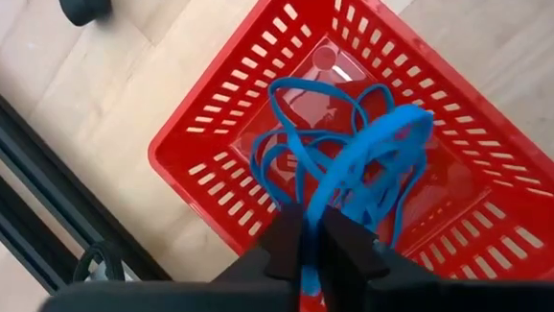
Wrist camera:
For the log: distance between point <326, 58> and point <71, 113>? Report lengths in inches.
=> Approximately 7 inches.
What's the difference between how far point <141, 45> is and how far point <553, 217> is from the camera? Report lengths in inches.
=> Around 3 inches deeper.
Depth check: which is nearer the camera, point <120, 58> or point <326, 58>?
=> Point <326, 58> is nearer the lens.
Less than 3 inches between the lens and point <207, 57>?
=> No
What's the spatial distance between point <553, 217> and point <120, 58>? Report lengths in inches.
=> Around 10 inches.
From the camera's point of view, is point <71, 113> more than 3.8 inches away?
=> Yes
